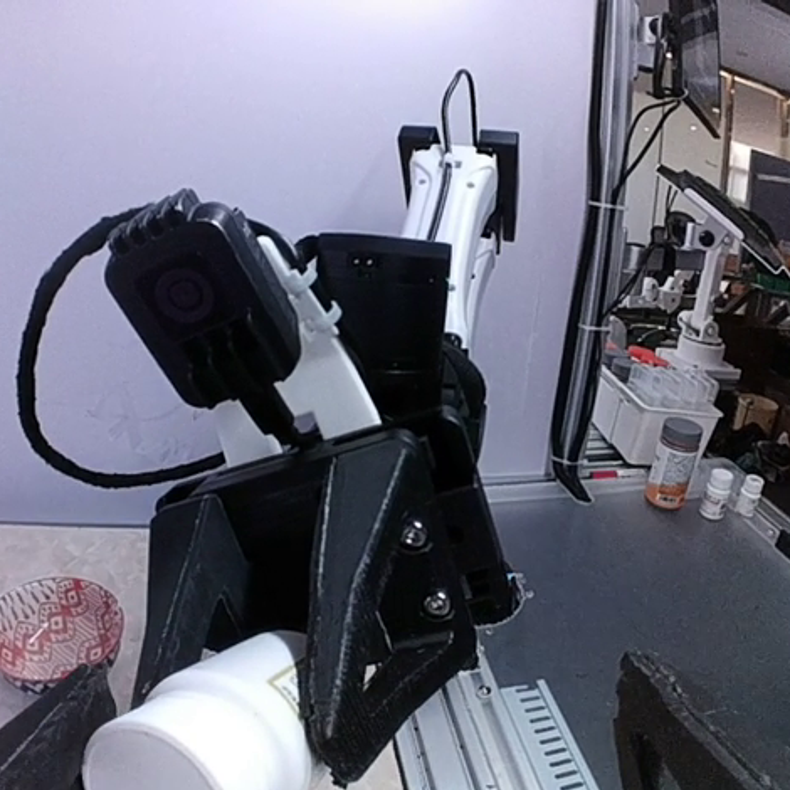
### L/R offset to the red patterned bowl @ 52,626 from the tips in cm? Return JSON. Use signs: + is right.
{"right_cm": -25.5}

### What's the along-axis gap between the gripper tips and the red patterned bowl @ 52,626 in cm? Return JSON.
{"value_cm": 24.1}

